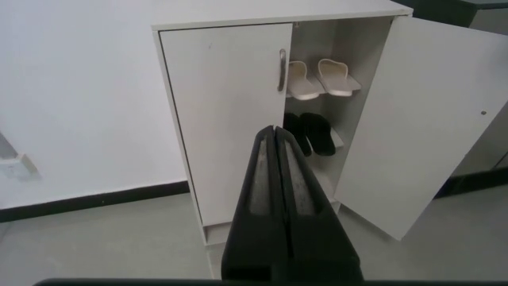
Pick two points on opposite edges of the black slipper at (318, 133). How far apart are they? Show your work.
Physical size ~ 9.2 cm
Opposite edges: (308, 137), (330, 129)
Size in pixels = sqrt((330 - 308)**2 + (137 - 129)**2) = 23 px
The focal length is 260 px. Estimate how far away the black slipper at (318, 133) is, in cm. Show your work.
Distance = focal length * physical size / size in pixels = 260 * 9.2 / 23 = 104.0 cm
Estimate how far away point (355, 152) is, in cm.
87.1
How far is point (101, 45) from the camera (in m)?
0.78
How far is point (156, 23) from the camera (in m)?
0.49
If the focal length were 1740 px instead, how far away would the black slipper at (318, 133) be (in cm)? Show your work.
Distance = focal length * physical size / size in pixels = 1740 * 9.2 / 23 = 696.0 cm
